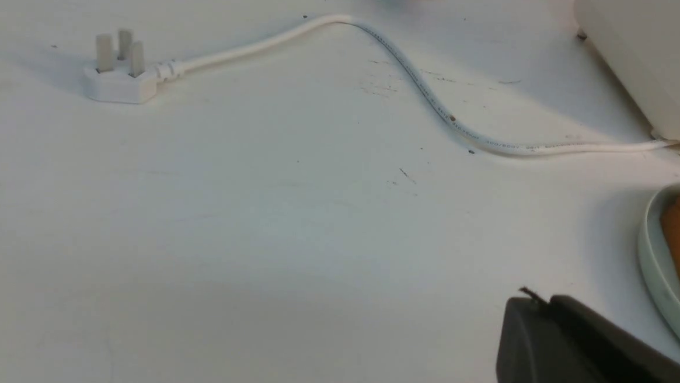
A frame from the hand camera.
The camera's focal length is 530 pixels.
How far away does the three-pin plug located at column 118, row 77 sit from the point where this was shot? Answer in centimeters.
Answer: 29.7cm
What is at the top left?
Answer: It is a white electrical plug with a cord attached.
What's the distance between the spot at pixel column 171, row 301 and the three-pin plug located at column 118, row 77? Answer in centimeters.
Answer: 14.2cm
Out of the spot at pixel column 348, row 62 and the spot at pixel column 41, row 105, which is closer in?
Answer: the spot at pixel column 41, row 105
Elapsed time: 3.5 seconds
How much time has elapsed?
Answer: 3.5 seconds have elapsed.
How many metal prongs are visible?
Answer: Three prongs.
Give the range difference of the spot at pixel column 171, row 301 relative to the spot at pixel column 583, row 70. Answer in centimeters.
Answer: -27.9cm
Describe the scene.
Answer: A white plug lies on a pale, marked surface, its cord curving across to a light-coloured object at the upper right. Part of a round, pale dish holding something orange-brown shows at the right edge. A dark gripper reaches in from the bottom right.
